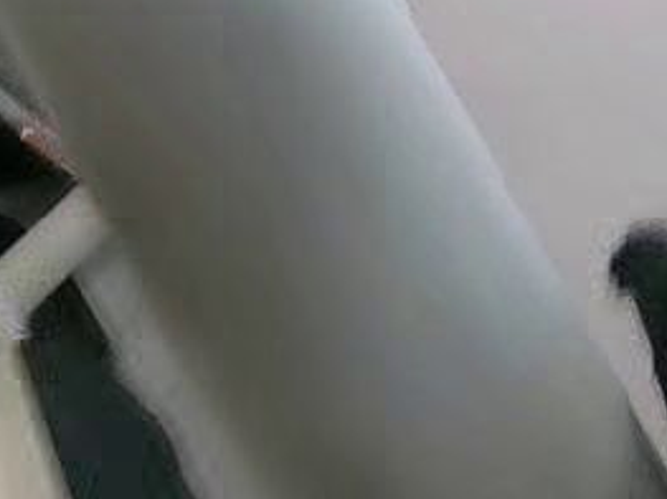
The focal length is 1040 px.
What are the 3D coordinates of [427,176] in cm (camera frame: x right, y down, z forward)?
(0.8, -0.6, 8.9)

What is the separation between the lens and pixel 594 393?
3.64 inches

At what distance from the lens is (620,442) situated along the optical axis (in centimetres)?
9.2

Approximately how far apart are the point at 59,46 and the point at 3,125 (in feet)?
2.538

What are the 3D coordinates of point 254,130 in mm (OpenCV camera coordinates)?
(-7, -10, 85)

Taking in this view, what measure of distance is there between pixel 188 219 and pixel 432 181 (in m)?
0.021

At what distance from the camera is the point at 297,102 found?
8.5 cm

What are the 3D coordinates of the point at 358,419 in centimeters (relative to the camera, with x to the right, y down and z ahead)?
(0.2, 1.4, 8.6)

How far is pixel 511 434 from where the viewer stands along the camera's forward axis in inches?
3.43

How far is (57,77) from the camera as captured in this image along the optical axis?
0.089 meters

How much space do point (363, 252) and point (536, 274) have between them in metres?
0.017

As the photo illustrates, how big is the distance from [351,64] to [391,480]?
34 millimetres

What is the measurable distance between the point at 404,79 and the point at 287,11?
0.012 m

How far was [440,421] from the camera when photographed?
3.39 inches

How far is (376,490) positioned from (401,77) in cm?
3.4

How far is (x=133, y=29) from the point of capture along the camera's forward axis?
0.085 meters

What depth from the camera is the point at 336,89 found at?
86 millimetres

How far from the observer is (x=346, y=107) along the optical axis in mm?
86
